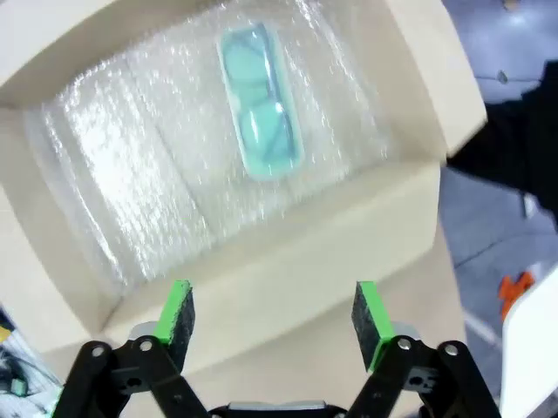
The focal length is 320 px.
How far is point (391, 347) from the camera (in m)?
0.10
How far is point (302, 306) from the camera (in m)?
0.31
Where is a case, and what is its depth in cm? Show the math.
Pixel: (260, 101)
Edge pixels: (231, 109), (292, 94)
Size in pixels = sqrt((292 - 231)^2 + (109 - 94)^2) = 63 px
Actual size: about 6.1 cm
Distance from the camera = focal length * actual size / size in pixels = 320 * 6.1 / 63 = 31.0 cm
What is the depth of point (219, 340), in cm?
29.6
